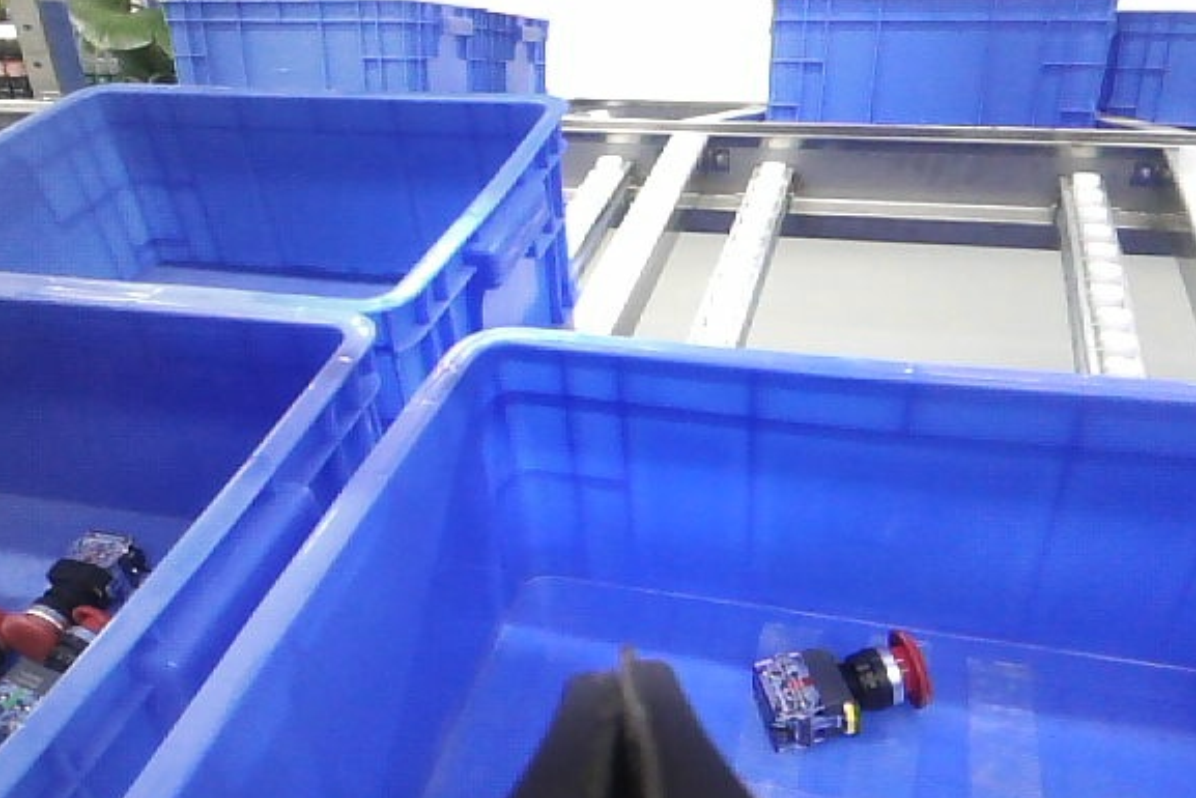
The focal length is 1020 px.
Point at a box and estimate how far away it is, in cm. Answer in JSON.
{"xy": [859, 59], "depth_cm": 132.9}
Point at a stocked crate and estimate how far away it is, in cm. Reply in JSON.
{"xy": [577, 498], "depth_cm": 54.1}
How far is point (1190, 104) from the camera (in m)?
1.51
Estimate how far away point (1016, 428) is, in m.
0.44
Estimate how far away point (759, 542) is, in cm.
52.5
